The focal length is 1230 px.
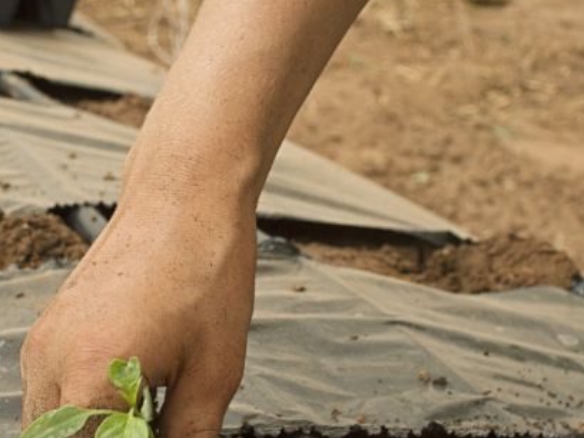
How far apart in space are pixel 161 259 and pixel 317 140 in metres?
3.18

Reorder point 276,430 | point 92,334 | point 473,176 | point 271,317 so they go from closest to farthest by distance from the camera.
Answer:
1. point 92,334
2. point 276,430
3. point 271,317
4. point 473,176

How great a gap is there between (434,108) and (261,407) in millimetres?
3327

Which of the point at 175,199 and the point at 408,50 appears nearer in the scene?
the point at 175,199

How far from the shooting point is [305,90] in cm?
142

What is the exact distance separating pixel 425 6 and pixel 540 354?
4.10m

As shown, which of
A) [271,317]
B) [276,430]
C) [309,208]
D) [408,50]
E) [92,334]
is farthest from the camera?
[408,50]

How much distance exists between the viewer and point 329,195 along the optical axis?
2.83 m

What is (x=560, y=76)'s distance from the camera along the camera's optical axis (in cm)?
537

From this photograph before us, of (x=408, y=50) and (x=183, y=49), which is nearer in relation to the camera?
(x=183, y=49)

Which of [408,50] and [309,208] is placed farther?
[408,50]

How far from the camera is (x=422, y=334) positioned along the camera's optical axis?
213 centimetres

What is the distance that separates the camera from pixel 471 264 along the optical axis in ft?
8.57

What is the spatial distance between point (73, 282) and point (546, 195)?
10.4 ft

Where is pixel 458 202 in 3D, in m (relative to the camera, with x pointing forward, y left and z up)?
(4.16, -0.55, 0.05)

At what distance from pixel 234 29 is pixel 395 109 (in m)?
3.56

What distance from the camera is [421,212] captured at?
2968 mm

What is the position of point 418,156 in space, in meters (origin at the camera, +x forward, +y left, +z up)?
(4.48, -0.45, 0.22)

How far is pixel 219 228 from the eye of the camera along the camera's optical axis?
1.33 m

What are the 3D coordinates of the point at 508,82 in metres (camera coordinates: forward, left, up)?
(5.27, -0.91, 0.58)

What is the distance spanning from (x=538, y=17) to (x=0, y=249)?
169 inches

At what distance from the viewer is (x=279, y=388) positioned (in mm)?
1835

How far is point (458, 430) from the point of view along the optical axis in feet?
6.04
